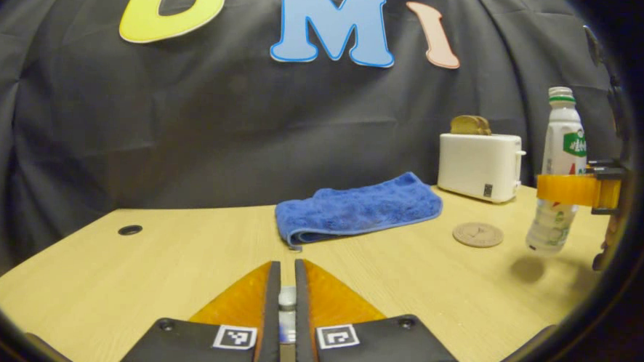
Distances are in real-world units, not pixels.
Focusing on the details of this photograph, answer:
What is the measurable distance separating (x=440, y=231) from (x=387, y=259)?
139mm

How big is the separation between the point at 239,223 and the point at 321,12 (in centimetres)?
62.0

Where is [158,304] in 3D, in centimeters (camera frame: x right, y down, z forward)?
(-18.9, 18.2, 19.4)

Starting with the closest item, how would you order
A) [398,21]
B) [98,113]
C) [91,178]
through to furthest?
[98,113] < [91,178] < [398,21]

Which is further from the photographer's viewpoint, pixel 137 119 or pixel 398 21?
pixel 398 21

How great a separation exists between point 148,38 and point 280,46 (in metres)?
0.342

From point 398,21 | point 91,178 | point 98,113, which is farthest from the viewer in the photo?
point 398,21

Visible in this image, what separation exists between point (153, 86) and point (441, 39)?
0.870 m

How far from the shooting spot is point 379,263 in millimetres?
317

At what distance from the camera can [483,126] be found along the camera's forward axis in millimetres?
471

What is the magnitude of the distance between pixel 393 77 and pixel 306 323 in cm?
63.5

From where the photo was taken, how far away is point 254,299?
95 millimetres

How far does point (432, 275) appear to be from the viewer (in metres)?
0.267

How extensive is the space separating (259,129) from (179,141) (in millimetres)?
194

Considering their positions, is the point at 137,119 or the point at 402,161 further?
the point at 402,161

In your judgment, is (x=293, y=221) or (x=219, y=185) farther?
(x=219, y=185)

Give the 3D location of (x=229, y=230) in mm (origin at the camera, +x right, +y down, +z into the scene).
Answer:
(-182, 115, 436)

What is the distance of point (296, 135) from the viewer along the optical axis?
20.83 inches

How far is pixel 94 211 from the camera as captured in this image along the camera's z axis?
0.438m

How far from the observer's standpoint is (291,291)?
0.107 metres

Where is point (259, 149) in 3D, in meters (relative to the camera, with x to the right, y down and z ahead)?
(-0.141, -0.081, 0.517)

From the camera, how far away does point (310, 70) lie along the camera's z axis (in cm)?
49.2

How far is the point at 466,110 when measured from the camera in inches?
25.55
